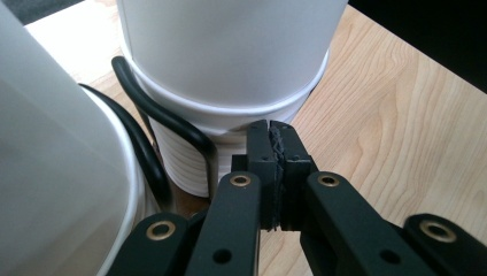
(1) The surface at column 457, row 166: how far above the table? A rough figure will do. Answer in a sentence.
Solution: It's 0 inches up.
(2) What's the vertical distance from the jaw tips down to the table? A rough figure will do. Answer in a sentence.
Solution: I'd estimate 5 inches.
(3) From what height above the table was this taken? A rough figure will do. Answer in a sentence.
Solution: The camera is at 9 inches.
